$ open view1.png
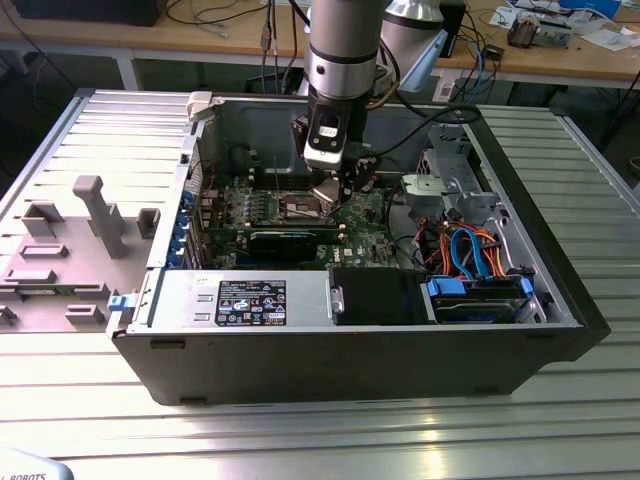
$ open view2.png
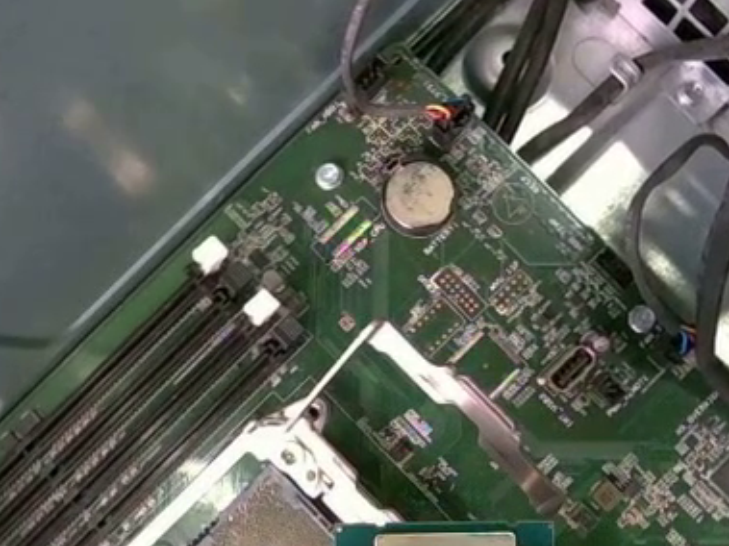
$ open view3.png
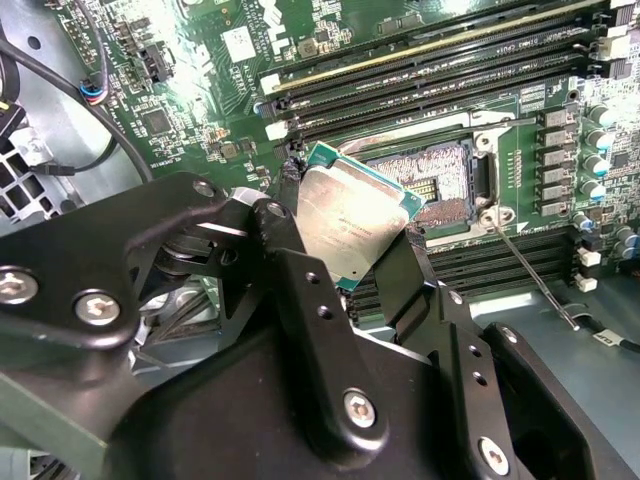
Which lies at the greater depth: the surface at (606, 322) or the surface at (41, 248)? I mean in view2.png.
The surface at (606, 322).
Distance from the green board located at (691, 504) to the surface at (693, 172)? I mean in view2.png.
Roughly 10.2 cm.
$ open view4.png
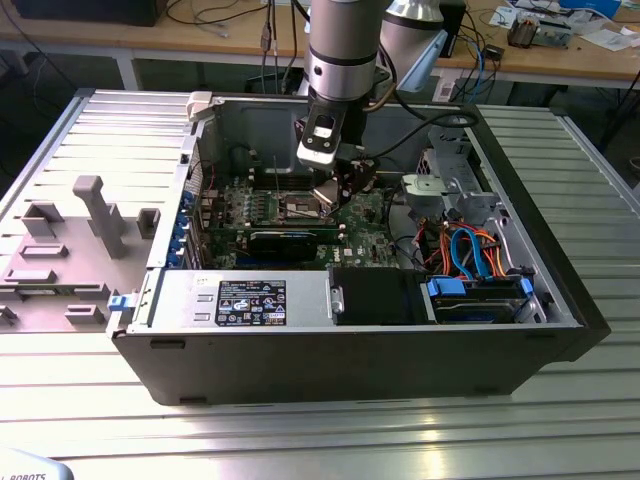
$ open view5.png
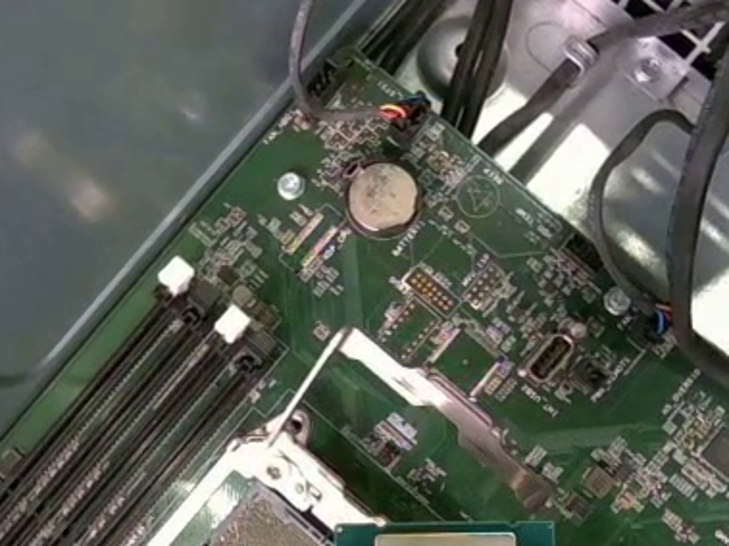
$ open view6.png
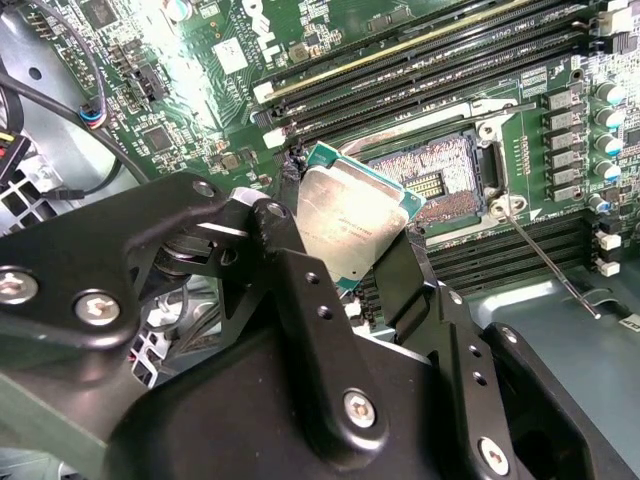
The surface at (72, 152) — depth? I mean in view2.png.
The depth is 15.5 cm.
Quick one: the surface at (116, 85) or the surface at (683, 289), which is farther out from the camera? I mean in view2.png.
I think the surface at (683, 289).
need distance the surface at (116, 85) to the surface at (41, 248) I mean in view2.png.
Best guess: 4.8 cm.
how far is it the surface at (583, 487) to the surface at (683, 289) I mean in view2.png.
It comes to 6.9 cm.
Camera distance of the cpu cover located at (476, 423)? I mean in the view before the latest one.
Its depth is about 21.4 cm.
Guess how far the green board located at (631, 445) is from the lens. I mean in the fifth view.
About 21.1 cm.
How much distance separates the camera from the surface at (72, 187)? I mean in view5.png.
Maybe 16.9 cm.
